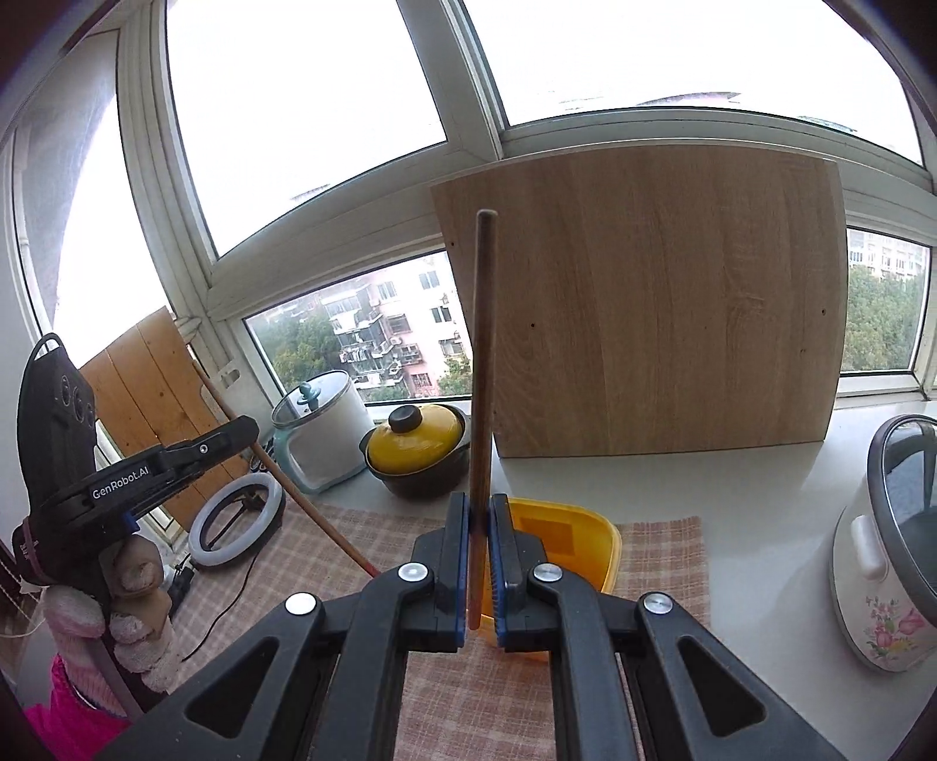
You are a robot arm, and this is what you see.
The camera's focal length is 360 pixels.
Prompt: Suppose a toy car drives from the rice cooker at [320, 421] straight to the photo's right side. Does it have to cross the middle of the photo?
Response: yes

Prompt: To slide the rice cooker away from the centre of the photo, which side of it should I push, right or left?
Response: right

